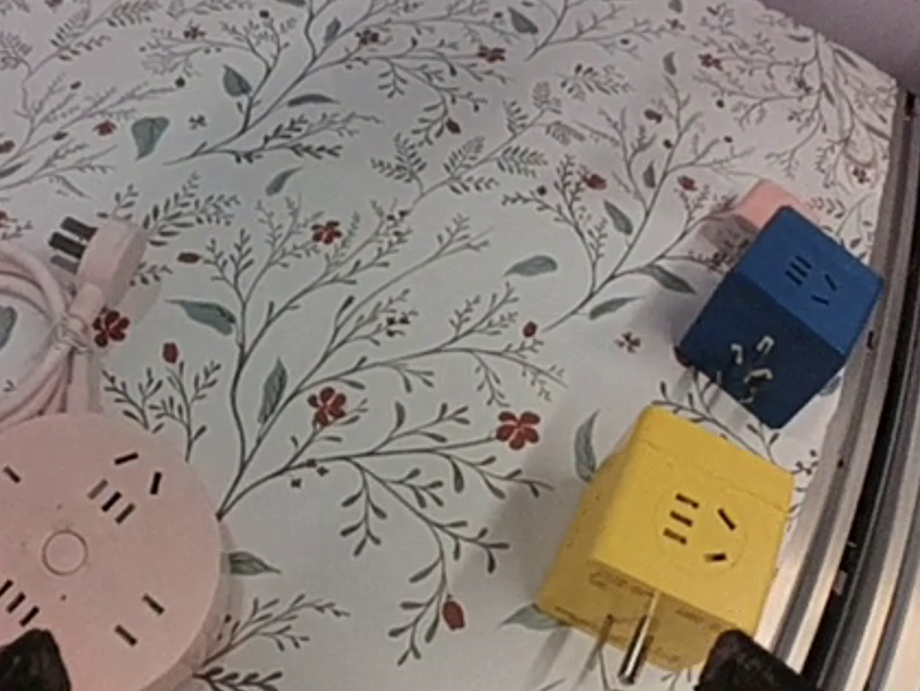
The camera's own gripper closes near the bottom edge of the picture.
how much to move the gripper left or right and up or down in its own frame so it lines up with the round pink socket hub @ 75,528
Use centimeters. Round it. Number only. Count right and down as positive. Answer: [-10, 7]
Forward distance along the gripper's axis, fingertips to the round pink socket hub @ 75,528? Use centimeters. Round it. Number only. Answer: 10
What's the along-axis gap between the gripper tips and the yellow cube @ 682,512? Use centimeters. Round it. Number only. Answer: 10
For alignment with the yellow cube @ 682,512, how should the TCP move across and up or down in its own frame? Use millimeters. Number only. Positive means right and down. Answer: [88, 54]
